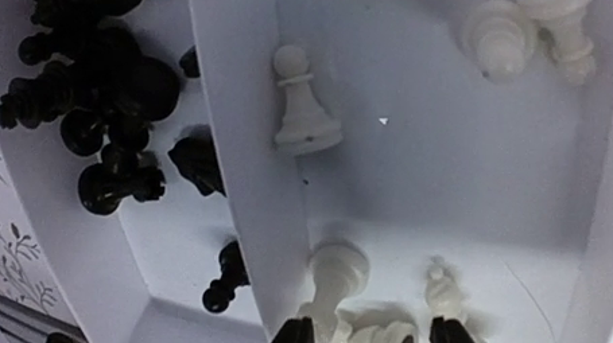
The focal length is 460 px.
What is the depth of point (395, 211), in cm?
11.8
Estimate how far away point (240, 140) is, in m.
0.092
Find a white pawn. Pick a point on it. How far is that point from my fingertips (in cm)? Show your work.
Where the fingertips would meet: at (372, 338), depth: about 9.4 cm
White pawn: at (310, 131), depth: about 10.6 cm
Forward = object depth - fingertip depth = 10.6 - 9.4 = 1.2 cm
Right of the fingertips: about -1.4 cm
Down from the fingertips: about -4.6 cm
Distance = sqrt(forward^2 + right^2 + down^2) = sqrt(1.2^2 + (-1.4)^2 + (-4.6)^2) = 5.0 cm
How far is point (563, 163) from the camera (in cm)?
10.2
